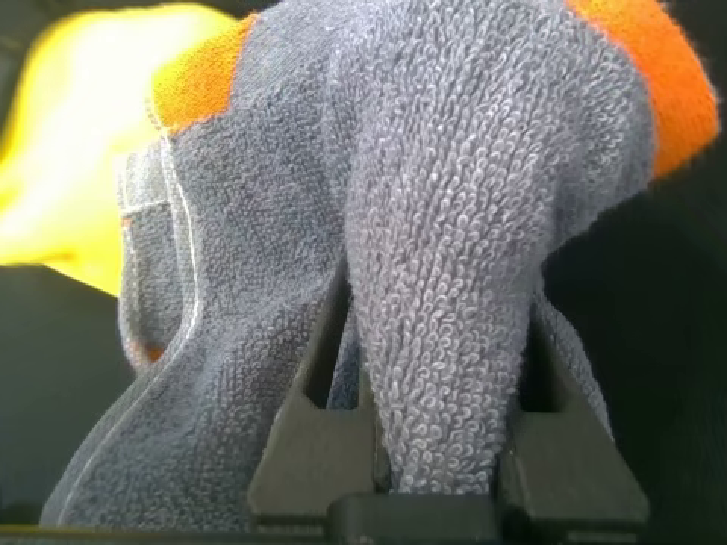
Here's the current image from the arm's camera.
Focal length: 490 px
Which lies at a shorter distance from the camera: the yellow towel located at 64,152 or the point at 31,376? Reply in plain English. The yellow towel located at 64,152, it seems.
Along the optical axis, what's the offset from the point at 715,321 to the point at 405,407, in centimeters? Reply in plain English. That's about -9.2 cm.
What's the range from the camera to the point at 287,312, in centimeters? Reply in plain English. About 11.3 cm.
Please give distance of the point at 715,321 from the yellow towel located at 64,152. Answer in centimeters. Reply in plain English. Around 29.5 cm.
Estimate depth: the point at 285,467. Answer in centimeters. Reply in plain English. Looks like 7.2 cm.
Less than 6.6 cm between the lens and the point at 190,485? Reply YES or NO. NO
